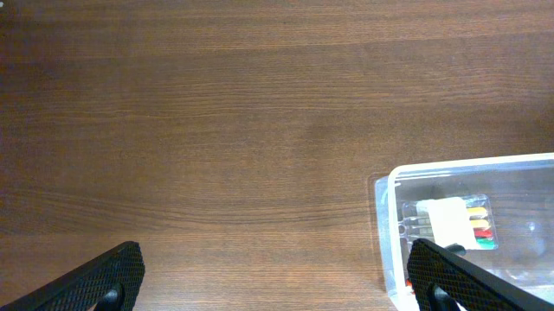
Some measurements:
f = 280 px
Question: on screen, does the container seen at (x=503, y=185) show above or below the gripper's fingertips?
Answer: above

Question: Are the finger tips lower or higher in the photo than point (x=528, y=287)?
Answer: higher

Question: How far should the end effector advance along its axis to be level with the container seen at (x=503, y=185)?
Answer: approximately 26.2 centimetres

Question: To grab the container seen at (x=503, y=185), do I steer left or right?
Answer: right

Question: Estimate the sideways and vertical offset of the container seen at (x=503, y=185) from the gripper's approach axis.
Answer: 31.6 centimetres to the right, then 13.6 centimetres down

